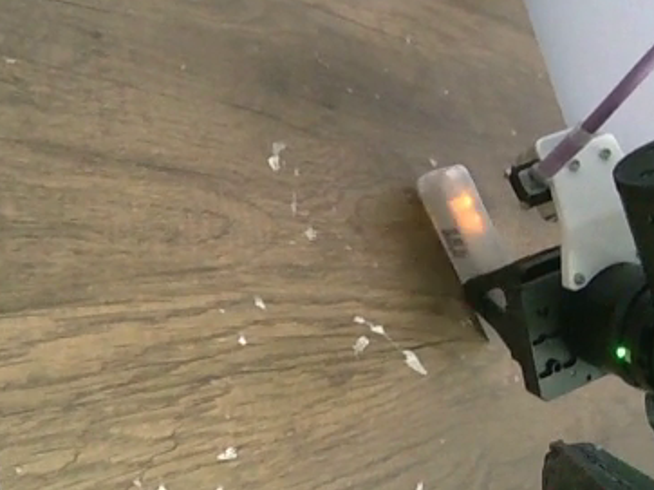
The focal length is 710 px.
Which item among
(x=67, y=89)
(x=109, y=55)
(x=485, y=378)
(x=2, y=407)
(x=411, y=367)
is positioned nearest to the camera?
(x=2, y=407)

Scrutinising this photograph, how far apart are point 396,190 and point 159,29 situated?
0.196 metres

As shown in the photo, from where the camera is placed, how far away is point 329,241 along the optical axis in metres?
0.403

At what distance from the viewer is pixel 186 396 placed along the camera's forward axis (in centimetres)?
29.3

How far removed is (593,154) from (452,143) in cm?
20.0

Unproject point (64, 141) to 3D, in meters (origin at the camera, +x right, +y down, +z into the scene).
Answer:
(-0.109, -0.043, 0.283)

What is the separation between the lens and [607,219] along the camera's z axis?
0.377 metres

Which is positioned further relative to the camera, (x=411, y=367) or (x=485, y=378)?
(x=485, y=378)

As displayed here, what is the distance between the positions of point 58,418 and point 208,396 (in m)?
0.072

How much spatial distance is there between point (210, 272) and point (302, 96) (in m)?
0.150

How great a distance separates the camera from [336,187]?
0.425m

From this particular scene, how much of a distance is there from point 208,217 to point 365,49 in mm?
228

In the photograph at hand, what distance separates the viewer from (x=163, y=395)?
284 millimetres

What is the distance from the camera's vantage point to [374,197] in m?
0.454

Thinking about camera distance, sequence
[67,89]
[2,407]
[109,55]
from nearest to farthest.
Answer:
1. [2,407]
2. [67,89]
3. [109,55]

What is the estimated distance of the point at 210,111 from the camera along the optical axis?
359 mm

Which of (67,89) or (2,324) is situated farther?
(67,89)

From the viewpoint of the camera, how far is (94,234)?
0.282 m

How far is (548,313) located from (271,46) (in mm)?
217

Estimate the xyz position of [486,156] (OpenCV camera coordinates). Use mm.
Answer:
(133, -75, 606)

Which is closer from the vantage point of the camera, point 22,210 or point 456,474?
point 22,210

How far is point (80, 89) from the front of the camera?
0.298 meters

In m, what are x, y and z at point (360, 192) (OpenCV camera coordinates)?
(0.020, -0.033, 0.442)
